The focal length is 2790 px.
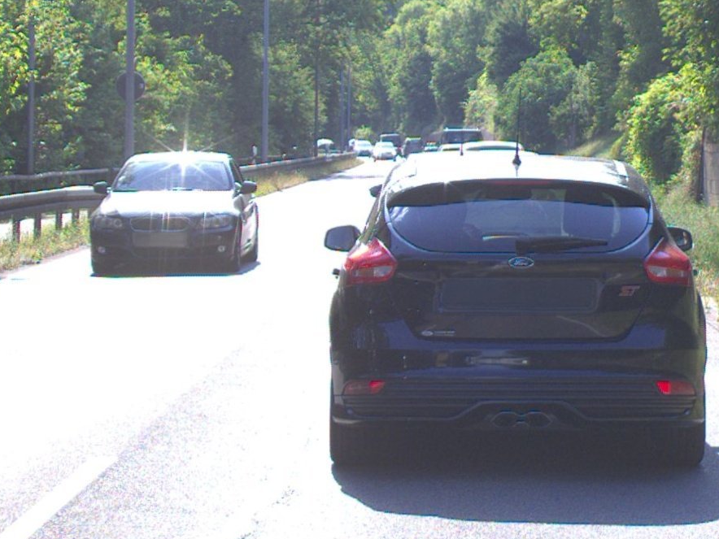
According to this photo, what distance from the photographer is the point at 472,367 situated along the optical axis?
12397 mm

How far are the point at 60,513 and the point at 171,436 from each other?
2.89 meters

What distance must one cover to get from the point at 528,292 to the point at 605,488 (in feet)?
3.06

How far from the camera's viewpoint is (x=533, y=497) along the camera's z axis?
39.1 ft

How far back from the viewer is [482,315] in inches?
490

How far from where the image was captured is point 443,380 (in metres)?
12.4

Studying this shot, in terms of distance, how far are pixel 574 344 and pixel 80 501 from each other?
227cm

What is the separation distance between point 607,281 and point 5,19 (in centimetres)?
3758

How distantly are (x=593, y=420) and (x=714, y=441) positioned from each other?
748mm

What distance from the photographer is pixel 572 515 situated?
11.4 m

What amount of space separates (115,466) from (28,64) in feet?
138

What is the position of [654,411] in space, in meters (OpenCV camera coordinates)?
(1.31, 0.63, 12.36)

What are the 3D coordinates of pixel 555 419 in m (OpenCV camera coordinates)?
(0.87, 0.66, 12.39)

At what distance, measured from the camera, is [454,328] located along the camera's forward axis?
1247 cm

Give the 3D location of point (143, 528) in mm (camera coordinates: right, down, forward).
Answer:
(-856, 1024, 11189)

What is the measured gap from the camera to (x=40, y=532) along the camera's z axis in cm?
1111

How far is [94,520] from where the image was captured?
1151 centimetres

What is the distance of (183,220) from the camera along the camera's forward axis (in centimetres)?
3461
